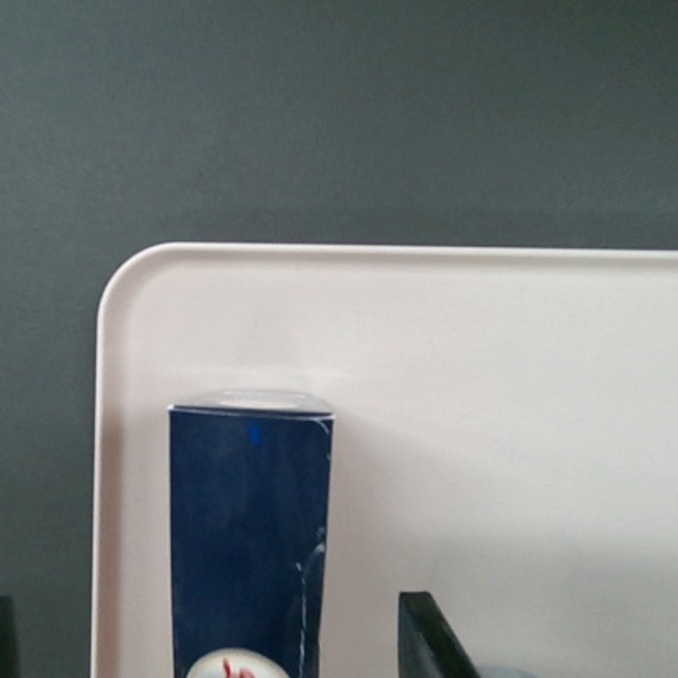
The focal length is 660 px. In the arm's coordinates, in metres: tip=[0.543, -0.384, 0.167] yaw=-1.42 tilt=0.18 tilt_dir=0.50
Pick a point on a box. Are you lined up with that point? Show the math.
Box: pixel (249, 562)
Spot straight below the gripper: (220, 549)
Error right in the picture ≈ 0.009 m
Error up in the picture ≈ -0.004 m
Picture right, in the arm's axes = (cos(yaw), sin(yaw)) = (cos(-1.42), sin(-1.42)) = (0.150, -0.989)
Picture up, in the arm's axes = (-sin(yaw), cos(yaw)) = (0.989, 0.150)
Move = error right × picture right + error up × picture up = 0.009 × (0.150, -0.989) + (-0.004) × (0.989, 0.150) = (-0.003, -0.010) m
Target = tip + move = (0.543, -0.384) + (-0.003, -0.010) = (0.540, -0.394) m
Distance to move = √((-0.003)² + (-0.010)²) = 0.010 m
Lined up (within 0.02 m)? 0.010 < 0.02, so yes
